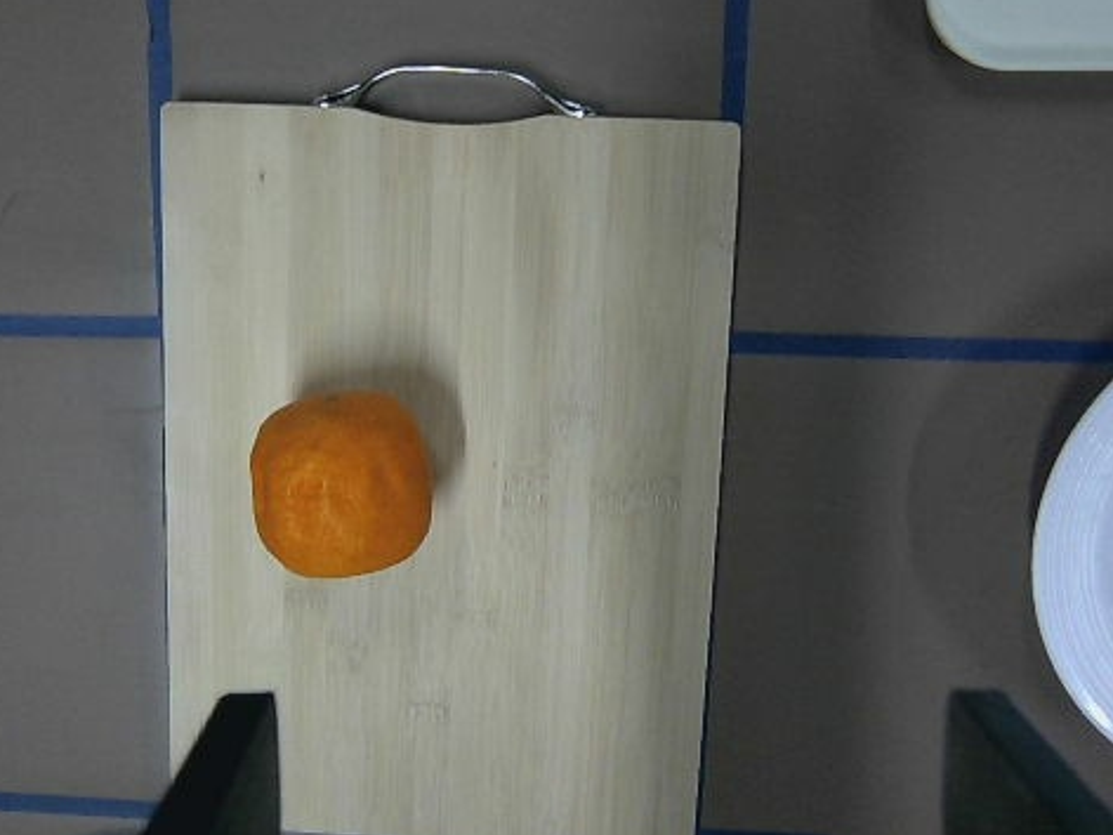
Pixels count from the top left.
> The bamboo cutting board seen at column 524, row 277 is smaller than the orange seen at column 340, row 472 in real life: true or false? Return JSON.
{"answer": "false"}
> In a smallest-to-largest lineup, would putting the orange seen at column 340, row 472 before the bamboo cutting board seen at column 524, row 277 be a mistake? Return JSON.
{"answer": "no"}
